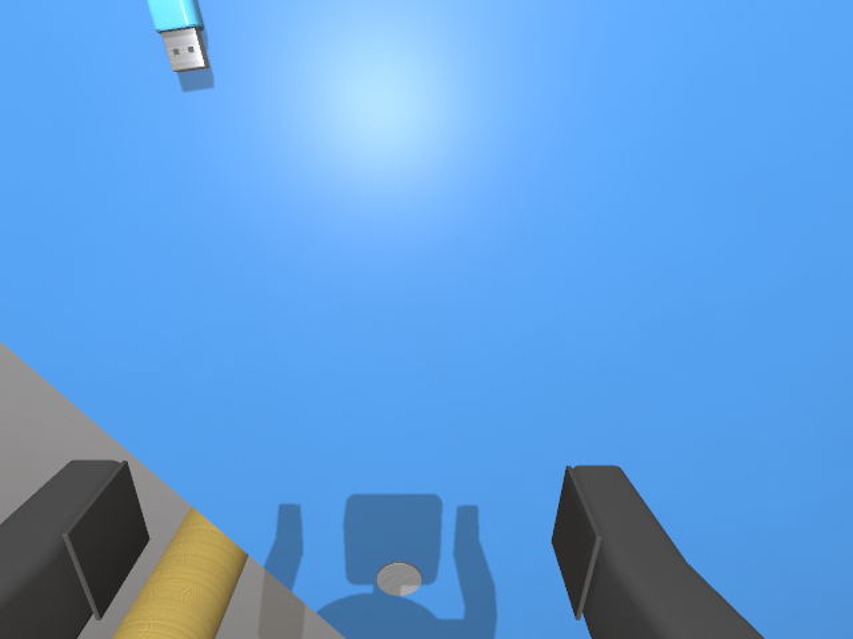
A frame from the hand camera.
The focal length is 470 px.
**Question:** Quick one: is the surface at (13, 290) leftward of the tool tip? (Y/N)
**Answer:** Y

**Question:** Looking at the wrist camera feed, what's the up/down separation between the coin and the gripper's pointing line, in cm? Positive means down.
**Answer:** 17.9

**Question:** Report fingertip-to-surface at (267, 360) range. In cm, please.
**Answer:** 14.4

